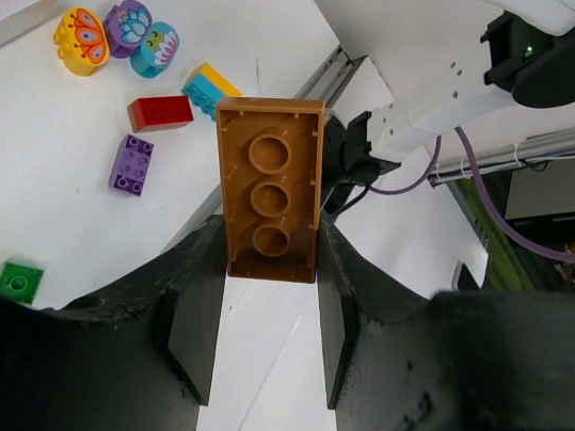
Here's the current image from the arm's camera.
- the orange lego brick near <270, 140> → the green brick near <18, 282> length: 13.4 inches
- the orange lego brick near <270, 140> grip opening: 1.2 inches
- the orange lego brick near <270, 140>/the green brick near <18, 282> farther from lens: the green brick
